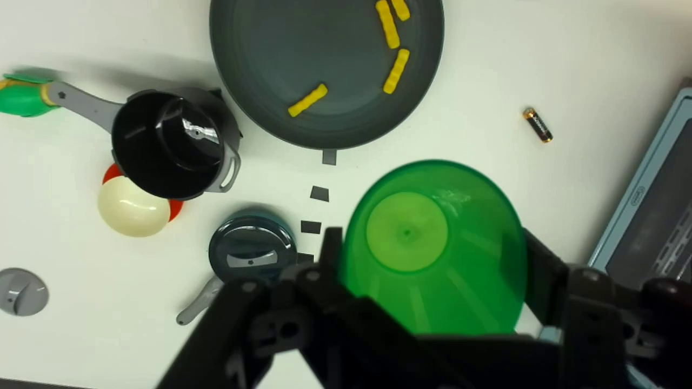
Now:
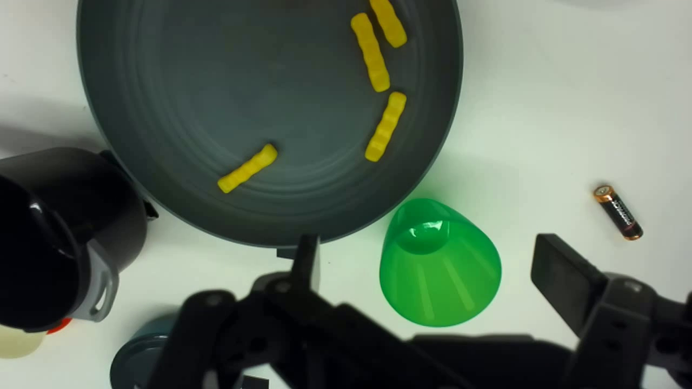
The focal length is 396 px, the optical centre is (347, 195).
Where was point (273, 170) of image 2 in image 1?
[322, 102]
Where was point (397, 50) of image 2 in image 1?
[403, 22]
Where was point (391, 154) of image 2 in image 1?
[399, 88]
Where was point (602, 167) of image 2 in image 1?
[527, 96]
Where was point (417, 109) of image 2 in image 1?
[415, 60]
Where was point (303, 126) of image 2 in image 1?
[343, 71]
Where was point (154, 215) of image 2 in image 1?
[241, 135]
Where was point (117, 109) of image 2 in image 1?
[228, 60]
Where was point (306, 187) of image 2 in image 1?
[344, 112]
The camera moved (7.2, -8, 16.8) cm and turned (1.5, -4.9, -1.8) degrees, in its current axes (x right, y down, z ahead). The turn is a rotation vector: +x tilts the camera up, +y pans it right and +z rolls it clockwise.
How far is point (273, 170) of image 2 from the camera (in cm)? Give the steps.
Same point in image 1: (322, 102)
Lens distortion: small
Corrected for the turn = (322, 102) rotated by (-1.5, 4.9, 1.8) degrees = (359, 113)
Disparity in x = 359 − 273 = 86 px
Pixels from centre = 359 − 347 = 12 px
Depth = (focal length × move right − pixels from centre × move ahead) ÷ disparity = (396 × 7.2 − 12 × 16.8) ÷ 86 = (2851.2 − 201.6) ÷ 86 = 2649.6 ÷ 86 = 30.8 cm
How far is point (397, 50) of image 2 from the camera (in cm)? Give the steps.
Same point in image 1: (403, 22)
Lens distortion: small
Corrected for the turn = (403, 22) rotated by (-1.5, 4.9, 1.8) degrees = (443, 34)
Disparity in x = 443 − 397 = 46 px
Pixels from centre = 443 − 347 = 96 px
Depth = (focal length × move right − pixels from centre × move ahead) ÷ disparity = (396 × 7.2 − 96 × 16.8) ÷ 46 = (2851.2 − 1612.8) ÷ 46 = 1238.4 ÷ 46 = 26.9 cm
